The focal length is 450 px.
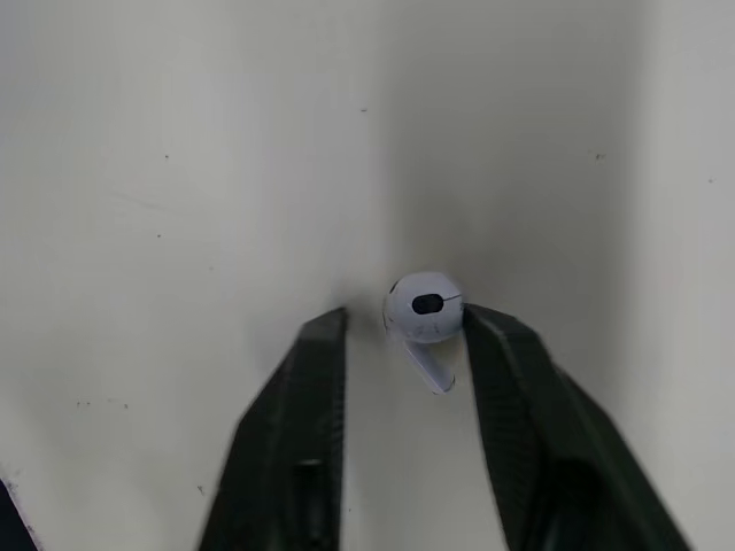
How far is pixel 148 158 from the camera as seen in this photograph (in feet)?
0.31

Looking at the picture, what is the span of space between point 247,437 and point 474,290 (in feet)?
0.19

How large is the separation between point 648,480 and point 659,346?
0.181 ft

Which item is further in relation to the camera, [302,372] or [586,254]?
[586,254]

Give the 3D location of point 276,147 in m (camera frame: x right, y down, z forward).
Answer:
(-0.020, -0.027, 0.094)

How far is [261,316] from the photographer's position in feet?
0.34

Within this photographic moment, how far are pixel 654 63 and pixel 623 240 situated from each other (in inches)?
1.45

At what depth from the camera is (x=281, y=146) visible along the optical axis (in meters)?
0.09

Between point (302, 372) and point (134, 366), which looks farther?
point (134, 366)

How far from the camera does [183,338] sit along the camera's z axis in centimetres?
10.5

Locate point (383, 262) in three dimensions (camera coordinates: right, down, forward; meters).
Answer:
(0.003, -0.003, 0.101)

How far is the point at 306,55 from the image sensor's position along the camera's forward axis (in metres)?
0.09

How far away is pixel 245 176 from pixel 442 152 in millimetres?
42

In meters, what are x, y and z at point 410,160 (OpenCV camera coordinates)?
(0.008, -0.025, 0.095)

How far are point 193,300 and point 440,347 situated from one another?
5.8cm

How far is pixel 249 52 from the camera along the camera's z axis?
0.09 m

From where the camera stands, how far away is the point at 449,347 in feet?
0.34

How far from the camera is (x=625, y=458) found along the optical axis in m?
0.07

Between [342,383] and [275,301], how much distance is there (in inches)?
1.25

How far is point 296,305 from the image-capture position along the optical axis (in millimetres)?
103
